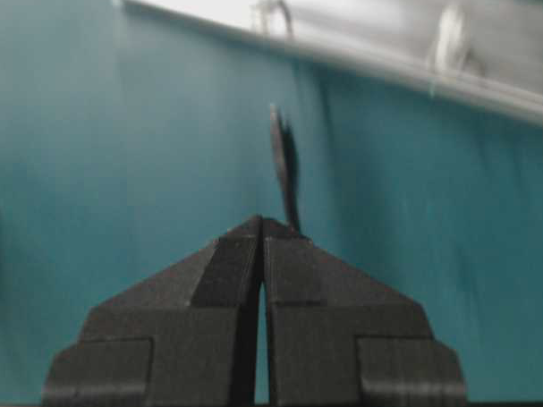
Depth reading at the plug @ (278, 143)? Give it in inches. 14.9in
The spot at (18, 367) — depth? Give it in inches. 16.2in
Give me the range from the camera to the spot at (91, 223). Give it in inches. 16.3in
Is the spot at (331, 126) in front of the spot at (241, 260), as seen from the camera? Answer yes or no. no
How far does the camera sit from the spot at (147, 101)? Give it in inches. 16.5in
